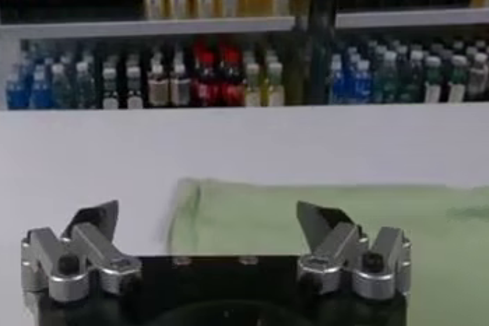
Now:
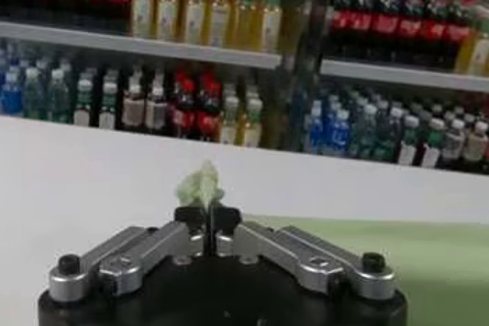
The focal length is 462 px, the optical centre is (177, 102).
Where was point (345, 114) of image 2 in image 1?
[366, 64]
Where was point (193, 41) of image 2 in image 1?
[207, 15]
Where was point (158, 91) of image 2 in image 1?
[180, 69]
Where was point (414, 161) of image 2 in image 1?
[440, 99]
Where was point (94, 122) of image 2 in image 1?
[122, 106]
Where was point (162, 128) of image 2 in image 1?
[189, 103]
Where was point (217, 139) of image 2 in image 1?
[242, 105]
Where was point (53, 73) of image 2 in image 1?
[78, 66]
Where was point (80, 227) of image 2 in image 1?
[134, 194]
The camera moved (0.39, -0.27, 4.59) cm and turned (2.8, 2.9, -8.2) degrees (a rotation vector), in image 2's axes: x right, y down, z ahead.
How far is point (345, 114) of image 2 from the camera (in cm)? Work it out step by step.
Same point in image 1: (366, 64)
Lens distortion: small
Without the rotation = (366, 64) rotated by (-2.8, -2.9, 8.2) degrees = (341, 112)
Parallax in x = 341 - 345 = -4 px, too small to triangulate
Estimated depth ~ 137.4 cm
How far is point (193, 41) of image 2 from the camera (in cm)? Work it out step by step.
Same point in image 1: (207, 15)
Lens distortion: small
Without the rotation = (207, 15) rotated by (-2.8, -2.9, 8.2) degrees = (194, 42)
Parallax in x = 194 - 193 = 1 px, too small to triangulate
Estimated depth ~ 131.5 cm
